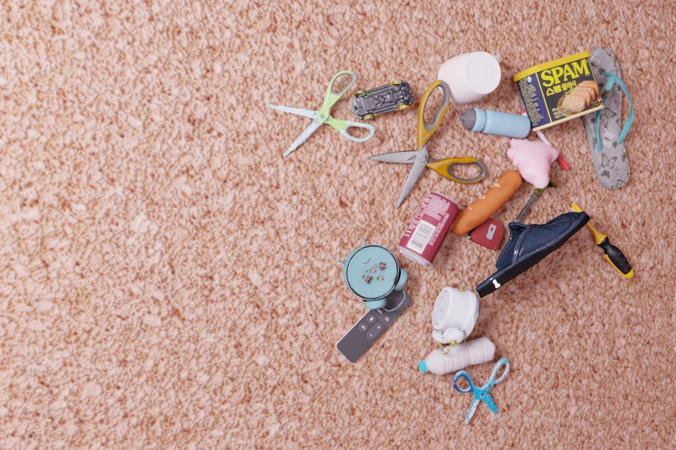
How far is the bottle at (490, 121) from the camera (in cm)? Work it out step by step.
Edges: (459, 117), (530, 128)
True span across the line of sight: about 12.4 cm
Span in the image = sqrt((530 - 459)^2 + (128 - 117)^2) = 72 px
Focal length: about 660 px
Depth = focal length * true span / span in the image = 660 * 12.4 / 72 = 113.7 cm
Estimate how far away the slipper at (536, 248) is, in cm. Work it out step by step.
Edges: (475, 289), (587, 214)
True span across the line of sight: about 23.3 cm
Span in the image = sqrt((587 - 475)^2 + (289 - 214)^2) = 135 px
Depth = focal length * true span / span in the image = 660 * 23.3 / 135 = 113.9 cm
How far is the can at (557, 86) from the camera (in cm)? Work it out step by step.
Edges: (523, 103), (596, 79)
True span across the line of sight: about 13.7 cm
Span in the image = sqrt((596 - 523)^2 + (103 - 79)^2) = 77 px
Depth = focal length * true span / span in the image = 660 * 13.7 / 77 = 117.4 cm
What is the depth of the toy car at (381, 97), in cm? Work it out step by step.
Edges: (350, 109), (411, 91)
True span across the line of sight: about 10.3 cm
Span in the image = sqrt((411 - 350)^2 + (109 - 91)^2) = 64 px
Depth = focal length * true span / span in the image = 660 * 10.3 / 64 = 106.2 cm
